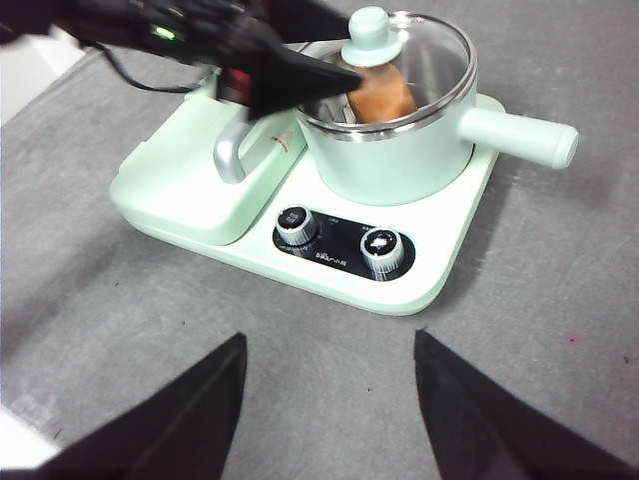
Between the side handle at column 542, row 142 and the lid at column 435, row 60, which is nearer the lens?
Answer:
the side handle
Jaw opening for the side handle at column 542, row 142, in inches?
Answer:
1.1 in
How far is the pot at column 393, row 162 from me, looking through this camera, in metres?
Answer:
0.356 m
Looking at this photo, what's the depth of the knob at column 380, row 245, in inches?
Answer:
14.0 in
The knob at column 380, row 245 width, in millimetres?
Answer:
31 mm
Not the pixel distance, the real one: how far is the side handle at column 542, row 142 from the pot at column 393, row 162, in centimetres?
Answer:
10.7 cm
